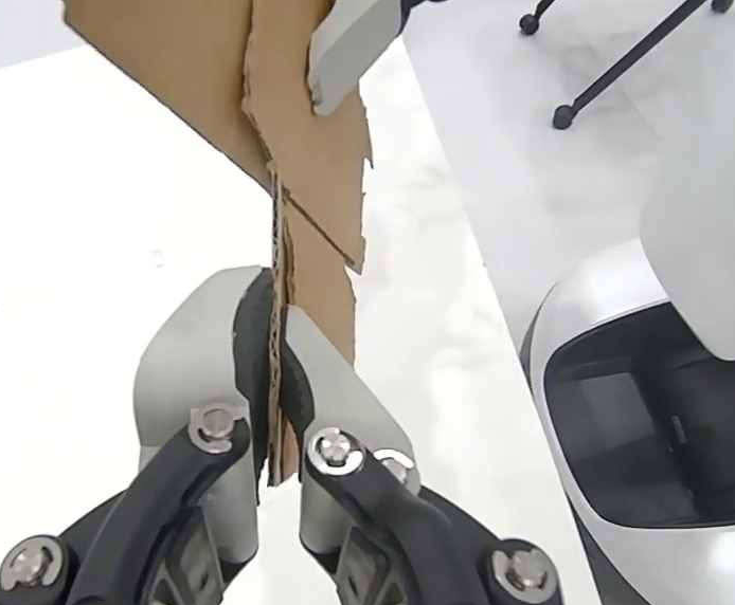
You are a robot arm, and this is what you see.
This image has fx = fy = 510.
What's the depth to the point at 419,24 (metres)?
roughly 1.778 metres

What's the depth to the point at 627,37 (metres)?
roughly 1.681 metres

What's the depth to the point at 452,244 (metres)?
roughly 0.446 metres

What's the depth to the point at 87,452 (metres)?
roughly 0.354 metres

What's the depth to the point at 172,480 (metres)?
roughly 0.076 metres

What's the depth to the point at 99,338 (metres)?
roughly 0.408 metres

